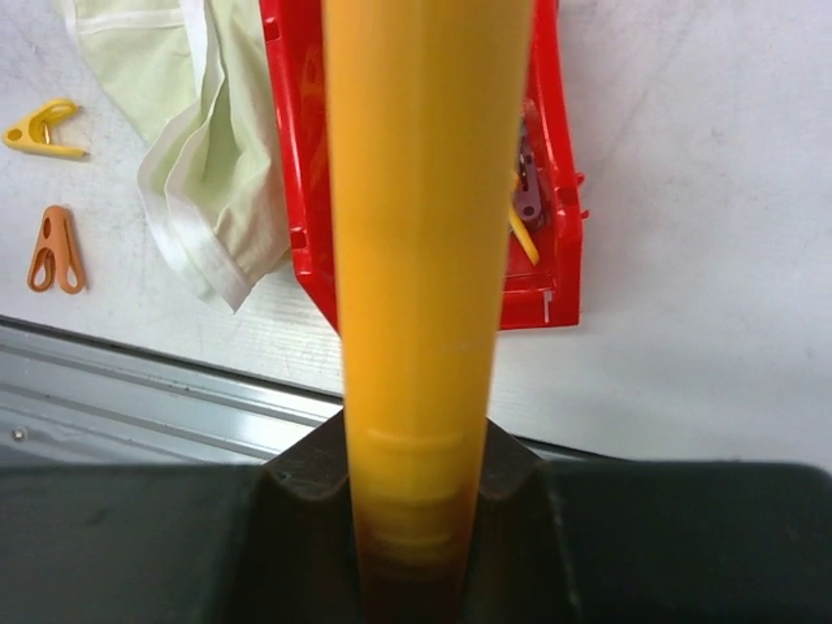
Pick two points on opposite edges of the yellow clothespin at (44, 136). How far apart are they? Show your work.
True size ~ 3.1 cm
Opposite edges: (44, 104), (44, 155)
Size in pixels = 155 - 104 = 51 px
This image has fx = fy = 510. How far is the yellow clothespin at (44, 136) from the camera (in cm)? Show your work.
Distance from the camera = focal length * true size / size in pixels = 510 * 3.1 / 51 = 31.0 cm
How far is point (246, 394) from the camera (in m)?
0.326
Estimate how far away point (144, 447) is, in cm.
34.8
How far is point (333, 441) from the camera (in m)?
0.089
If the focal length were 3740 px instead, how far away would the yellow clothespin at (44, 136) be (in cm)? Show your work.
Distance from the camera = focal length * true size / size in pixels = 3740 * 3.1 / 51 = 227.3 cm
